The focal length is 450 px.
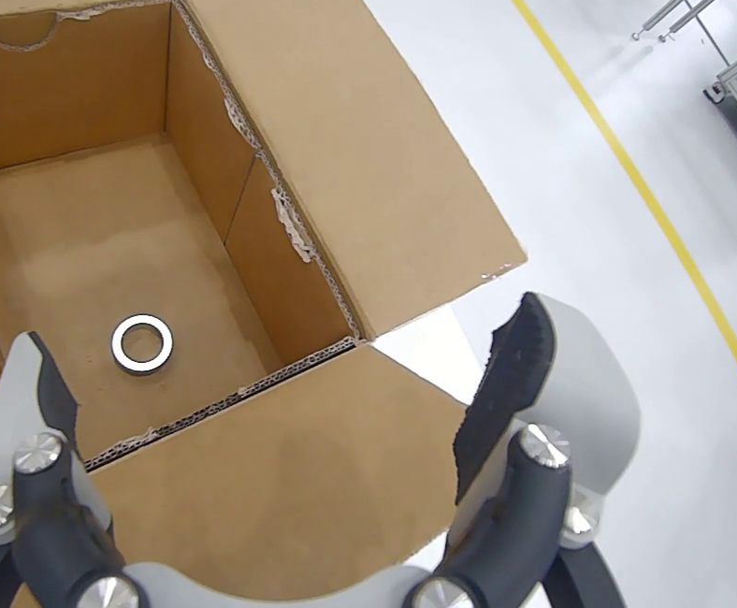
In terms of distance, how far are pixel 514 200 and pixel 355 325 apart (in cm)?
149.4

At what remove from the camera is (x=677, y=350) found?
1727mm

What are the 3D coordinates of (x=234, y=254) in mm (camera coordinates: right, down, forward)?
(-132, -48, 418)

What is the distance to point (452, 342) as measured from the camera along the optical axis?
51.4 centimetres

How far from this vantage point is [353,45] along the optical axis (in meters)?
0.33

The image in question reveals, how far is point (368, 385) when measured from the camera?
0.814 ft

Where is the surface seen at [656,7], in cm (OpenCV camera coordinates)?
(178.2, -183.8, 287.9)

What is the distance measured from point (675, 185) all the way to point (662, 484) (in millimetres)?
1365

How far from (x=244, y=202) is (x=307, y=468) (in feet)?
0.76

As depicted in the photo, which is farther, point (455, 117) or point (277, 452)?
point (455, 117)

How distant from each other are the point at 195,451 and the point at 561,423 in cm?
18.3

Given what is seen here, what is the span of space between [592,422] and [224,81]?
0.32 m

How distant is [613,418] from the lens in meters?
0.09

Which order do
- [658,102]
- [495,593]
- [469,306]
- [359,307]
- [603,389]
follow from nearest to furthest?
[495,593]
[603,389]
[359,307]
[469,306]
[658,102]

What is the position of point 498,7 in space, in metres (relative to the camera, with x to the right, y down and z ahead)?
(0.585, -1.351, 2.081)

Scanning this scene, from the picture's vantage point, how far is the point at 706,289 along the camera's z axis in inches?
76.66

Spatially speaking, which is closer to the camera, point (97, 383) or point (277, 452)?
point (277, 452)

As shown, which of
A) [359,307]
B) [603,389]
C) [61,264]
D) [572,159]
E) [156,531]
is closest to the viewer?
[603,389]

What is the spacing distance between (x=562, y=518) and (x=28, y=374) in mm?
109

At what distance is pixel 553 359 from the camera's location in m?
0.09

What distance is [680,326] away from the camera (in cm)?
178.1

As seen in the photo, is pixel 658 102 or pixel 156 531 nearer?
pixel 156 531

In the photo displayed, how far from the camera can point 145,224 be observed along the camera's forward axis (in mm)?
399
